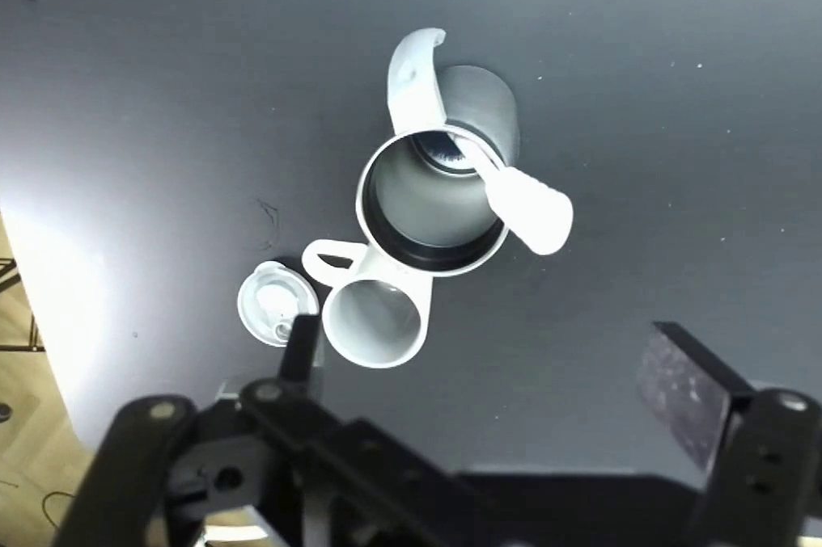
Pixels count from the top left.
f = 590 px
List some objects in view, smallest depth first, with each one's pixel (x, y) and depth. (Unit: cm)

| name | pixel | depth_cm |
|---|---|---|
| white mug | [374, 314] | 52.6 |
| white plastic lid | [269, 300] | 62.5 |

